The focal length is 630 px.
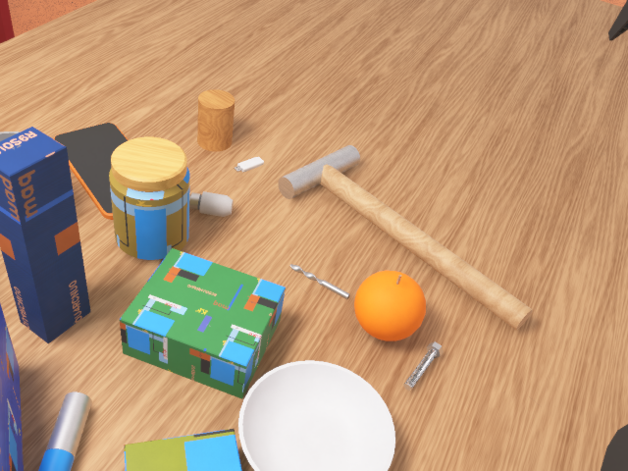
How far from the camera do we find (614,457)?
1.409ft

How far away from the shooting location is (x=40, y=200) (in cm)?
43.8

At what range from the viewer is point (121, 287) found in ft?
1.91

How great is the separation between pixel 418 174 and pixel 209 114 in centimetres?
26.4

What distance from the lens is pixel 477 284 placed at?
623mm

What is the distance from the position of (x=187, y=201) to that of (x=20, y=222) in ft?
0.61

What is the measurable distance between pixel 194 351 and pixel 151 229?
0.14 metres

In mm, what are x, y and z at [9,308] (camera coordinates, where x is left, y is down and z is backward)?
(269, 64, -546)

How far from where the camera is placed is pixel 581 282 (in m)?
0.68

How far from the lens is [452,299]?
0.64 m

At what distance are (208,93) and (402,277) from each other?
0.34m

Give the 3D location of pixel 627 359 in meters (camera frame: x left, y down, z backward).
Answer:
(-0.298, 0.118, -0.611)

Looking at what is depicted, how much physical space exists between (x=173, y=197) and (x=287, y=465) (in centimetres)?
25.0

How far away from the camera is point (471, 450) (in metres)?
0.51

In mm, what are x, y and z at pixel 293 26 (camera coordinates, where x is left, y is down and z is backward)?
(33, -346, -1039)

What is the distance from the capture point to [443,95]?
3.074 ft

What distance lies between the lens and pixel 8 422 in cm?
40.9
